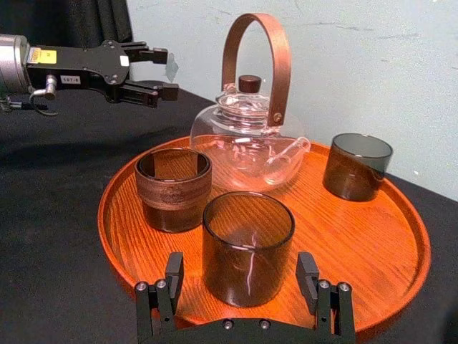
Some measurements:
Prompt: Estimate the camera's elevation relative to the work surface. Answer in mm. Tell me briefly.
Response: It's 193 millimetres up.

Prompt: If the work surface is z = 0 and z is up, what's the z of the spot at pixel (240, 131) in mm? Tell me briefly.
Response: It's 77 millimetres up.

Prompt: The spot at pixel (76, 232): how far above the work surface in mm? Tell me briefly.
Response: Its height is 0 millimetres.

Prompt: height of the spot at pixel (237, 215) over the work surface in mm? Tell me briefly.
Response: It's 40 millimetres up.

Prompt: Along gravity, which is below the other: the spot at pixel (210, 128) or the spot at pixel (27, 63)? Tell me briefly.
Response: The spot at pixel (210, 128) is lower.

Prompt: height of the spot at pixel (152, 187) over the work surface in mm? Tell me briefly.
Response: It's 57 millimetres up.

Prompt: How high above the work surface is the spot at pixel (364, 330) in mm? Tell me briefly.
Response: Its height is 20 millimetres.

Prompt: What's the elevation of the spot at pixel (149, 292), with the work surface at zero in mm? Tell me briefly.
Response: Its height is 76 millimetres.

